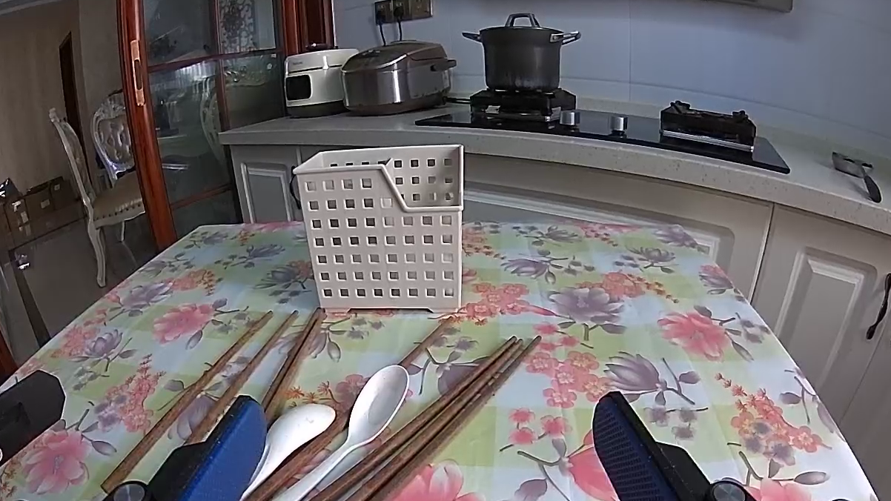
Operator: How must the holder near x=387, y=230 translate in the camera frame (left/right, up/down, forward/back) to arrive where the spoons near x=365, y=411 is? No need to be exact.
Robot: left 1 cm, then down 14 cm, then back 10 cm
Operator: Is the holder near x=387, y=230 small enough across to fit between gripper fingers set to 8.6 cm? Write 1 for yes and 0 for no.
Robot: 0
